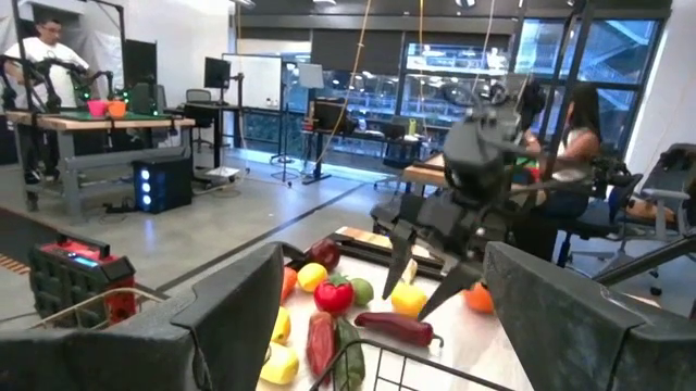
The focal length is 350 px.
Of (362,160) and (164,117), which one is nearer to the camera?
(164,117)

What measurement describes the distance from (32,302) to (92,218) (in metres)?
1.24

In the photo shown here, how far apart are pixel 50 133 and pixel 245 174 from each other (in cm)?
209.5

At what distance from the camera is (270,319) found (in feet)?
0.31

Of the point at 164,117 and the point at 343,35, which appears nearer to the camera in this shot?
the point at 164,117

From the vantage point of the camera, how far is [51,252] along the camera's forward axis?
1.59 meters

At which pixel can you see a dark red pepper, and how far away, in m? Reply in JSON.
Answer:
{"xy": [397, 327], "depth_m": 0.549}

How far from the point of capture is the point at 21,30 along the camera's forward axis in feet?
9.51

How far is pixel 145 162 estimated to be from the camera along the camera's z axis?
9.942 ft

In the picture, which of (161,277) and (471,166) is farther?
(161,277)

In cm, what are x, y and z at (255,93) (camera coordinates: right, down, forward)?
(-137.2, -149.3, 499.0)

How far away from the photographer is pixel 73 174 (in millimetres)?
2669

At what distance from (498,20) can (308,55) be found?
2.45 metres

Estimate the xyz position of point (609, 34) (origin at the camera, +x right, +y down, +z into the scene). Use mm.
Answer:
(2709, -1733, 3656)

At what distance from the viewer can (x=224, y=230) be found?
2.87 meters

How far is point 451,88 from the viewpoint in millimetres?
4294

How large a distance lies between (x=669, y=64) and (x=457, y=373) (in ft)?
14.96

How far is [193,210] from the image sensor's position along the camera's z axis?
10.782 ft
